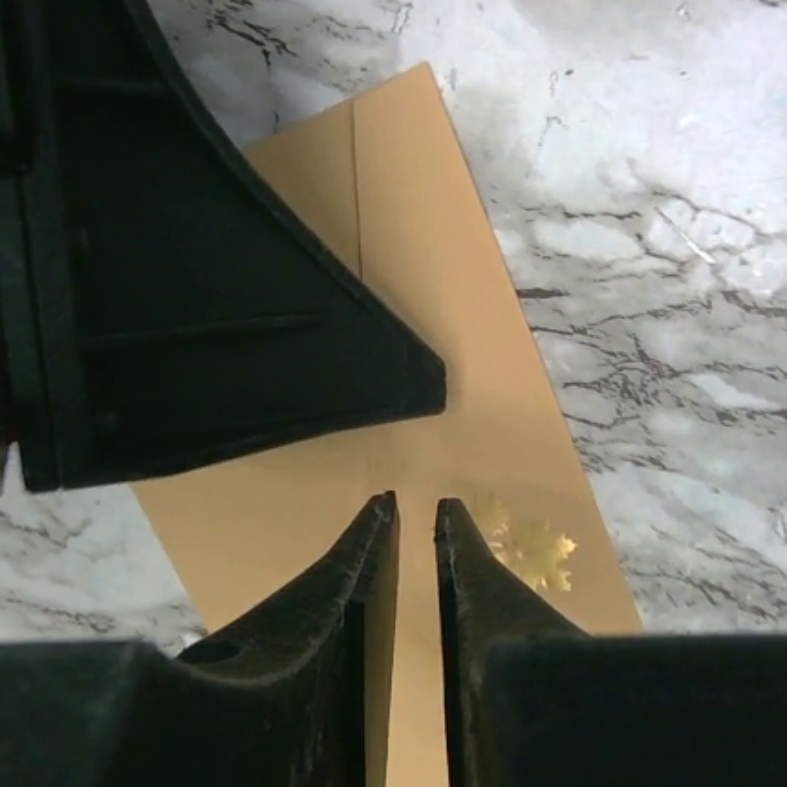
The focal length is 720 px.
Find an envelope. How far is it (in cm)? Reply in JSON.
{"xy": [372, 172], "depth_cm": 16.1}
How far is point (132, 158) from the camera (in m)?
0.12
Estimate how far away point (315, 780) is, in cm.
6.8
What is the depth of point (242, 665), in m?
0.07
